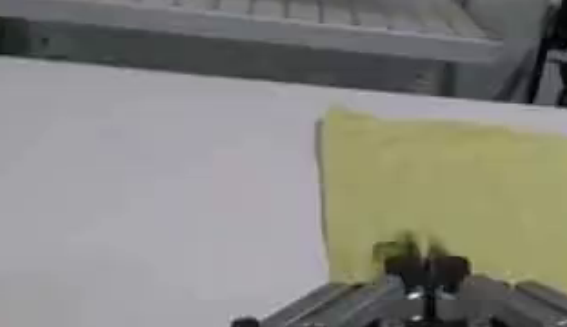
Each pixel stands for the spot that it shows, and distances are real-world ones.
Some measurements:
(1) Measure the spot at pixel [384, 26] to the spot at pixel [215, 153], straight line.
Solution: 664 mm
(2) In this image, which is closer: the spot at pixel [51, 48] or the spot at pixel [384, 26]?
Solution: The spot at pixel [384, 26]
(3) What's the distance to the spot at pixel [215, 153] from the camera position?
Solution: 395 mm
